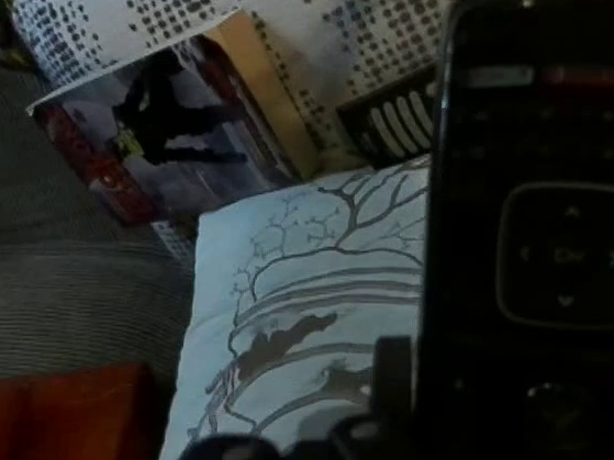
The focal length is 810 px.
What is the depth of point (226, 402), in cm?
40.1
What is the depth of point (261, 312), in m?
0.432
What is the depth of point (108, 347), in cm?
66.7
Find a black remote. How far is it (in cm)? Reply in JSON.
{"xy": [580, 80], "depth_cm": 13.7}
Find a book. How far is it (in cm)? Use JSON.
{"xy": [180, 135], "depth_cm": 51.1}
